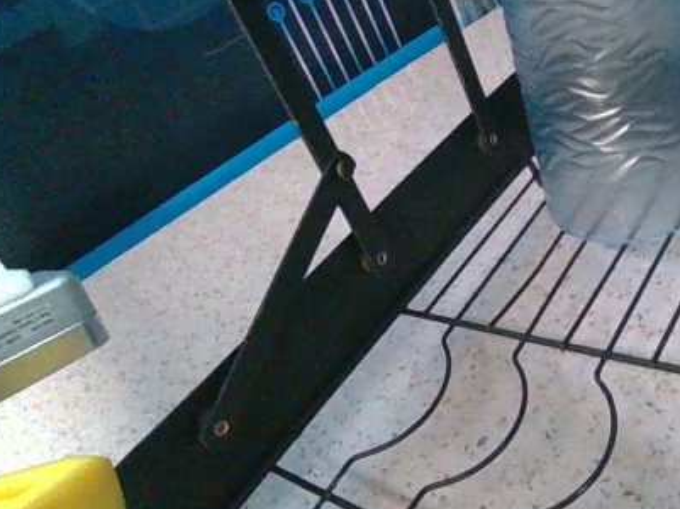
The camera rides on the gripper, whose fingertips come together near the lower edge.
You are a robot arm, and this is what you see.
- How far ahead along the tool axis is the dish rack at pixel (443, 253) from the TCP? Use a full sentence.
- Only counting the approach direction, the dish rack is forward of the fingertip plane by 0.221m.
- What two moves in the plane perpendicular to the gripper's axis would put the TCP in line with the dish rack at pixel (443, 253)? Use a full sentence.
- Aligning the claw with the dish rack at pixel (443, 253) in the end effector's frame takes 0.001m to the left and 0.075m down.
